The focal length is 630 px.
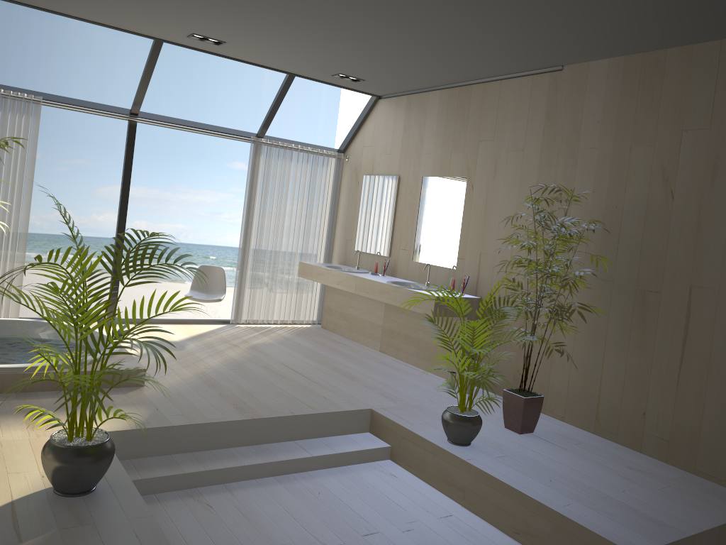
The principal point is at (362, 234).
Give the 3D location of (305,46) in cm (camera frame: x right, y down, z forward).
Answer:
(-50, -161, 539)

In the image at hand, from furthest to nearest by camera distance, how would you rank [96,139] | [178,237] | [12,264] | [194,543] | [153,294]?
[178,237]
[96,139]
[12,264]
[194,543]
[153,294]

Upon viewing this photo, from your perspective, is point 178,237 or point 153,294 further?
point 178,237

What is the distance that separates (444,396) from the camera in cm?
507

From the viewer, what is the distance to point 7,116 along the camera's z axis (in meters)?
5.56

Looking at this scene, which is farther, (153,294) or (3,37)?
(3,37)

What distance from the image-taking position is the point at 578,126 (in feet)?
16.0

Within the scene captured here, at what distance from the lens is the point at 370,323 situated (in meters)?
6.68

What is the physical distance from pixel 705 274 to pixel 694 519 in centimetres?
149

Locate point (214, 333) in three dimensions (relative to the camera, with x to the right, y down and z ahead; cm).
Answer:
(-153, 101, 646)

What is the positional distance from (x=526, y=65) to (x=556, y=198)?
149 centimetres

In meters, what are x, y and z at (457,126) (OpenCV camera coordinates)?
(0.91, -1.04, 6.02)

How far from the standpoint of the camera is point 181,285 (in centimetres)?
1675

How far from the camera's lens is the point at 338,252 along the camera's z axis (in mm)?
7577

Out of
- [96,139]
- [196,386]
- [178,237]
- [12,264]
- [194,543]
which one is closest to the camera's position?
[194,543]

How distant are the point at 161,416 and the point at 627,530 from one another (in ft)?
8.68

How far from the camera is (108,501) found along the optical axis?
8.89 feet

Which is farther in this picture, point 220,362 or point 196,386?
point 220,362

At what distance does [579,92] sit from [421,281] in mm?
2360

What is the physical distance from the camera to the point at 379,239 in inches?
270

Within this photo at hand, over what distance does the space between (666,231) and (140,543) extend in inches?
142

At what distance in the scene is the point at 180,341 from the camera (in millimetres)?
5893

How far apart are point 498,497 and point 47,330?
3.95 metres
